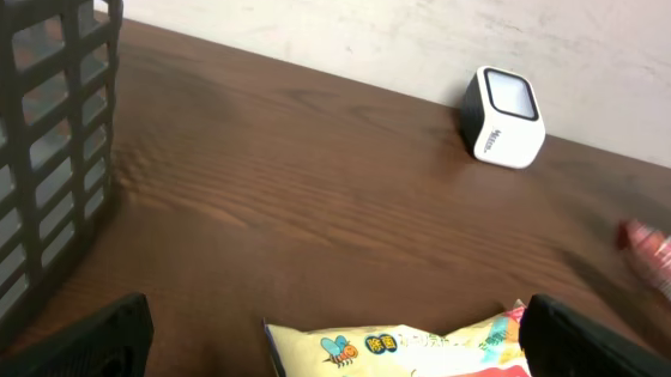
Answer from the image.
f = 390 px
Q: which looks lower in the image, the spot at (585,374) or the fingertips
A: The spot at (585,374) is lower in the image.
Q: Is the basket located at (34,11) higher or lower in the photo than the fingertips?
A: The basket located at (34,11) is higher in the photo.
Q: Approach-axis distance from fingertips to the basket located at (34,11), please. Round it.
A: 7cm more.
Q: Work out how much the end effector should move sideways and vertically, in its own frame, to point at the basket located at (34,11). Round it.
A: It's 10cm to the left and 7cm up.
